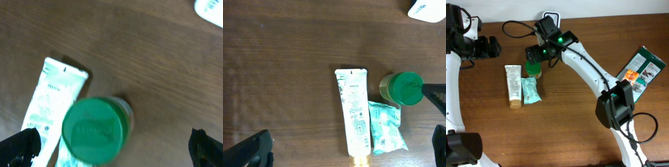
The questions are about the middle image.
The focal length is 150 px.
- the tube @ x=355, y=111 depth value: 32.5 centimeters
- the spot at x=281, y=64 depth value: 35.3 centimeters
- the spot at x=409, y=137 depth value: 36.0 centimeters
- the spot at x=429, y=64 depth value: 36.7 centimeters
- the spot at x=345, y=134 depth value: 35.4 centimeters
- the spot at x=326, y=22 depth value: 36.0 centimeters
